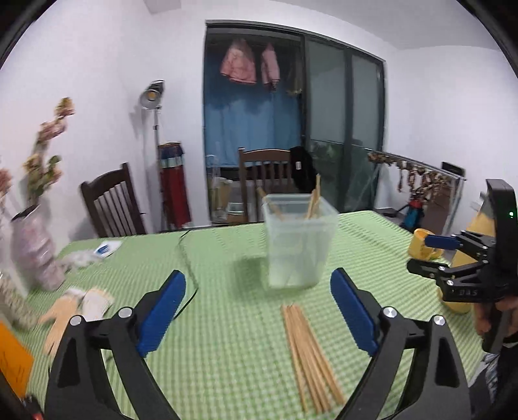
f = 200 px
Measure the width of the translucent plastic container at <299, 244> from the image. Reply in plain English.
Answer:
Looks like 13.5 centimeters.
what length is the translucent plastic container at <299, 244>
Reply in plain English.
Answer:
22.6 centimeters end to end.
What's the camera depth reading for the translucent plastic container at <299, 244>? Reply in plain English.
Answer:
38.9 centimeters.
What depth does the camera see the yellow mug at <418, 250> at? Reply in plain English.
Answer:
About 47.7 centimeters.
